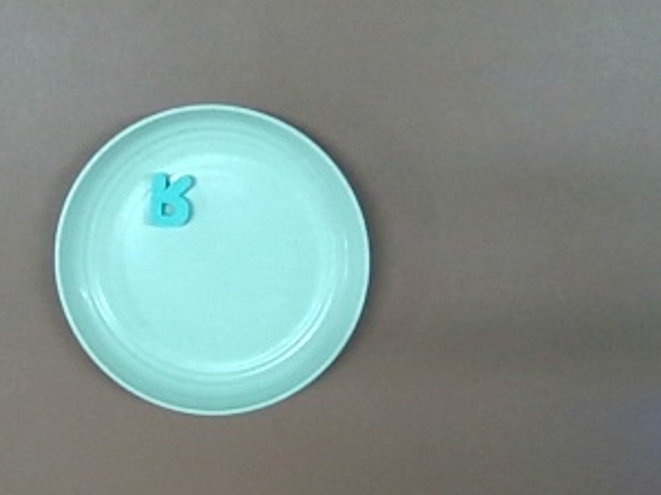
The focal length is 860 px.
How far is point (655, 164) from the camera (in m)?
0.545
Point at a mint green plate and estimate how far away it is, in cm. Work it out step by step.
Location: (286, 354)
Endpoints: (54, 259), (370, 259)
Size in the image = 370 - 54 = 316 px
Physical size ~ 20.2 cm
Distance = focal length * physical size / size in the image = 860 * 20.2 / 316 = 55.0 cm
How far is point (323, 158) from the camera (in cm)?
52.7
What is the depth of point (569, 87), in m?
0.537
